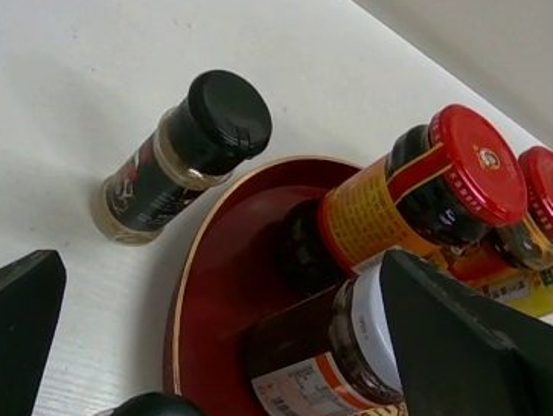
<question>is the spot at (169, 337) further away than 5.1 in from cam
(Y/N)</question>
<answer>Y</answer>
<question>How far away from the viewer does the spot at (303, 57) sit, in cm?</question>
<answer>~49.3 cm</answer>
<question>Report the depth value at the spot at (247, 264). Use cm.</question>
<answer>~35.0 cm</answer>
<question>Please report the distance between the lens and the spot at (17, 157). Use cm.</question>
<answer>~28.8 cm</answer>
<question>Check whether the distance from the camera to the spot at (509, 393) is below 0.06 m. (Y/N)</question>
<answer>N</answer>
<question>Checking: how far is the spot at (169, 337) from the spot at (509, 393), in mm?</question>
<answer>~217 mm</answer>
